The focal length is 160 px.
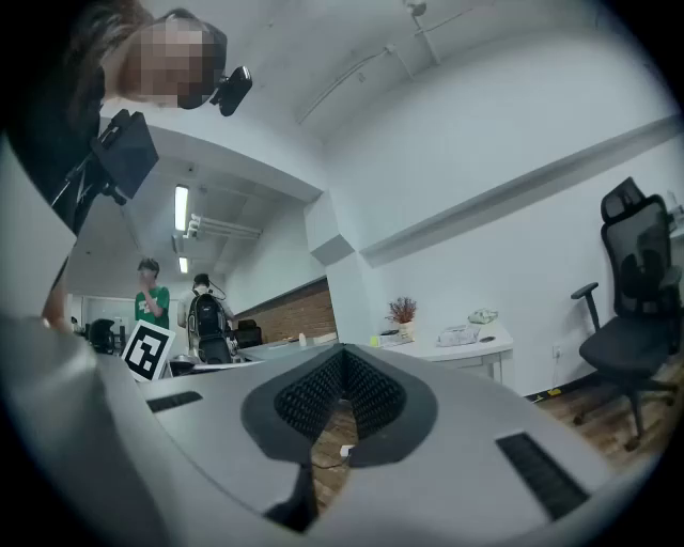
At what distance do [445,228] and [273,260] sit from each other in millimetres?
2619

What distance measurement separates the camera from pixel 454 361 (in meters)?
0.497

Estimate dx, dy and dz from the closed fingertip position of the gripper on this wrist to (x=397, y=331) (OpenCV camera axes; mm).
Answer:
(422, 433, 1071)

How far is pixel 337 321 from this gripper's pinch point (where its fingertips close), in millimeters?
1475

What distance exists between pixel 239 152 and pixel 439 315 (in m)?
1.971

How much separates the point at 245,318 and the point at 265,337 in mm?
1457

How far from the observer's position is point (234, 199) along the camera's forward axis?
2621 mm

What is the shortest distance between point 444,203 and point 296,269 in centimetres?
187.7

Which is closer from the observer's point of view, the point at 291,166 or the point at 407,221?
the point at 407,221

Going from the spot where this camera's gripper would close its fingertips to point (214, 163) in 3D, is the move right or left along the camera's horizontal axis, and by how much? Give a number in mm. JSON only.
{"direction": "left", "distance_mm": 1040}

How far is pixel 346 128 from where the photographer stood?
65.09 inches

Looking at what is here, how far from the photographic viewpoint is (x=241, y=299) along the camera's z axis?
4.042 m

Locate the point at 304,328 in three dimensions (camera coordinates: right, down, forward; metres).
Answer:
(-0.583, 0.868, 2.253)

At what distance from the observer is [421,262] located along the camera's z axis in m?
1.201

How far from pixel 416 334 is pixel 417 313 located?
224 mm

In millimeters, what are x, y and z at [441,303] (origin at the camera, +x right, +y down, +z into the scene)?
(722, 254, 1068)

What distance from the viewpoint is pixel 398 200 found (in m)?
1.191

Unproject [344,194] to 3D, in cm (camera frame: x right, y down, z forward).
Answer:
(0.9, -77.1, 158.0)

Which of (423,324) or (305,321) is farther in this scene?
(305,321)

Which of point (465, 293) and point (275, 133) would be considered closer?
point (465, 293)

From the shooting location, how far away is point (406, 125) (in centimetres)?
114.4

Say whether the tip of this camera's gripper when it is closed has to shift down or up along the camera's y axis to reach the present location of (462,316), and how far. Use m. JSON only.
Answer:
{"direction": "down", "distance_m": 0.278}

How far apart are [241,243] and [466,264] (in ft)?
15.132

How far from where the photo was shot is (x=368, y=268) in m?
1.445

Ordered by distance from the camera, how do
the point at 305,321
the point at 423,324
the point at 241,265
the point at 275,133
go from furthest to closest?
the point at 241,265, the point at 305,321, the point at 275,133, the point at 423,324

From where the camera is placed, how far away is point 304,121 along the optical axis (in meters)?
1.585

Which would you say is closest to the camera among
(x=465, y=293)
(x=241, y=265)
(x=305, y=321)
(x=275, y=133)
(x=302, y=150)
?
(x=465, y=293)
